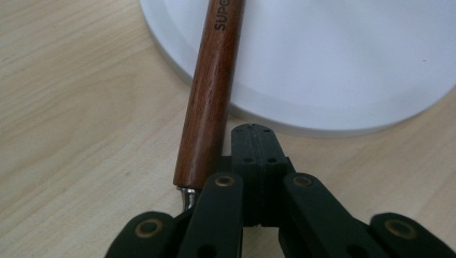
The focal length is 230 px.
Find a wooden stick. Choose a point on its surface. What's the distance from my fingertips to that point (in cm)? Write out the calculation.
Where the fingertips would meet: at (249, 142), depth ~ 11.2 cm
Wooden stick: at (209, 97), depth ~ 8.7 cm
Ahead = object depth - fingertip depth = 8.7 - 11.2 = -2.5 cm
Right of the fingertips ~ -1.7 cm
Down from the fingertips ~ -1.8 cm
Total distance = sqrt(ahead**2 + right**2 + down**2) = sqrt((-2.5)**2 + (-1.7)**2 + (-1.8)**2) = 3.5 cm
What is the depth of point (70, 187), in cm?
10.3
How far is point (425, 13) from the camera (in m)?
0.136
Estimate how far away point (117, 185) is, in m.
0.105
